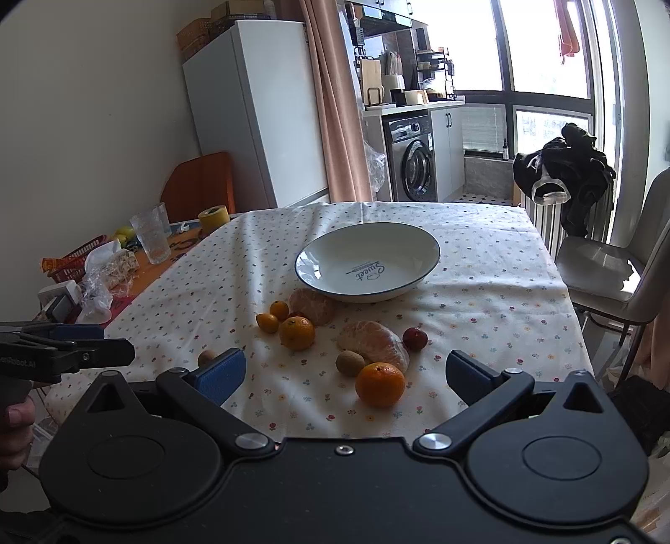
### please estimate depth for the red fruit at (415, 338)
I'd say 315 mm.

### camera distance: the empty white bowl at (367, 262) less than the spot at pixel (289, 200)? Reply YES or NO.
YES

### How far back from the lens is the spot at pixel (453, 80)?
The camera is 2431 mm from the spot at pixel (453, 80).

### Who is nearer to the camera, the spot at pixel (165, 516) or the spot at pixel (537, 332)?
the spot at pixel (165, 516)

### What's the z-distance of the spot at pixel (301, 266) from the camera?
449 mm.

### depth from camera for the spot at pixel (382, 129)
The depth is 1698 mm.

### Where along the depth axis is the spot at pixel (376, 130), counting from the camera?
That's 1701 mm.

